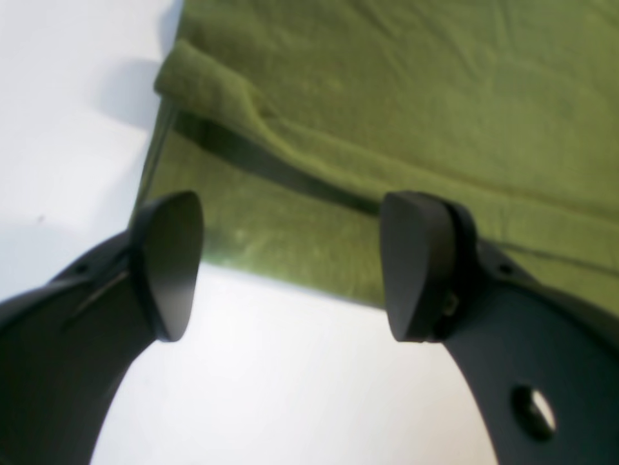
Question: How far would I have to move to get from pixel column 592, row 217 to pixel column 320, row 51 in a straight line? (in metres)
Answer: I get 0.238 m.

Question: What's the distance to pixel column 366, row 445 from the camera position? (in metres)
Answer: Roughly 0.176 m.

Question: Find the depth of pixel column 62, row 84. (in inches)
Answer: 6.0 in, roughly.

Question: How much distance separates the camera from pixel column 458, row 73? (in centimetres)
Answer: Around 24.2 cm.

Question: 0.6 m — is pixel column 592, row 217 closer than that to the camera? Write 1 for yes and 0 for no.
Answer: 1

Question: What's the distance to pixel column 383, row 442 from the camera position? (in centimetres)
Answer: Looks like 18.0 cm.

